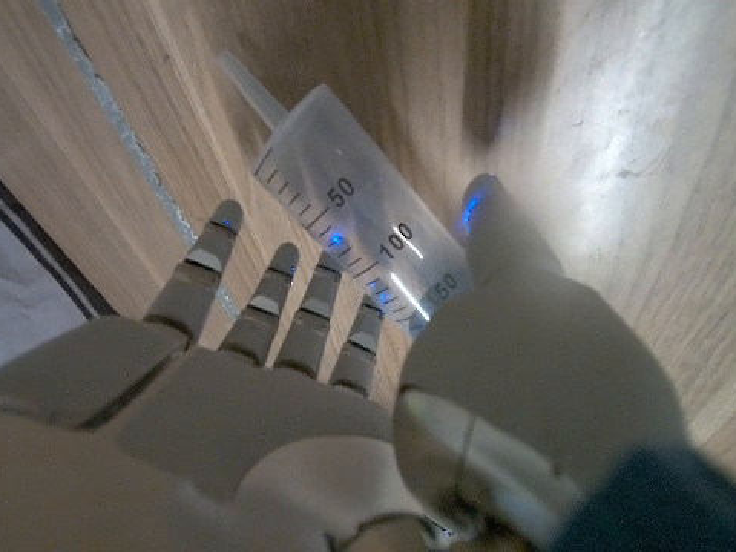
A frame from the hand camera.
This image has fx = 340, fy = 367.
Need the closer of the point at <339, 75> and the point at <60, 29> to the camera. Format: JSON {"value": "point at <339, 75>"}
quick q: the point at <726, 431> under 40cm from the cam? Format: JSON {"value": true}
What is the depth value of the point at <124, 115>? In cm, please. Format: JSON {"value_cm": 21.4}
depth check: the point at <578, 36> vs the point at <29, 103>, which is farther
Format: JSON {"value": "point at <29, 103>"}
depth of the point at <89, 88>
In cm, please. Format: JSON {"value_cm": 21.1}
